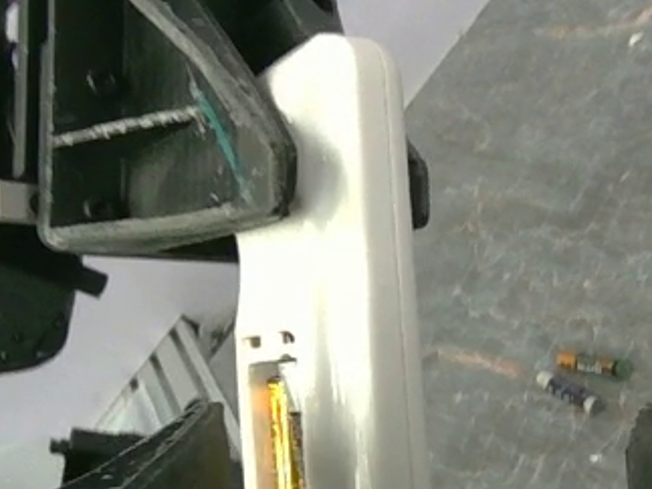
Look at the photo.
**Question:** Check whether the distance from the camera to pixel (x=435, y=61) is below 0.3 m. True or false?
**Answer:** false

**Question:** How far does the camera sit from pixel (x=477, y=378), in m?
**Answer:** approx. 0.504 m

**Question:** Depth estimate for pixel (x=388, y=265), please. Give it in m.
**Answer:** approx. 0.155 m

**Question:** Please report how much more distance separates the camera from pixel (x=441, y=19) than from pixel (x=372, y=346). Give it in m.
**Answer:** approx. 0.611 m

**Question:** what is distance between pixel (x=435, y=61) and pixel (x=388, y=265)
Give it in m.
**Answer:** approx. 0.600 m

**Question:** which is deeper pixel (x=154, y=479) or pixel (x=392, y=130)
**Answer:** pixel (x=392, y=130)

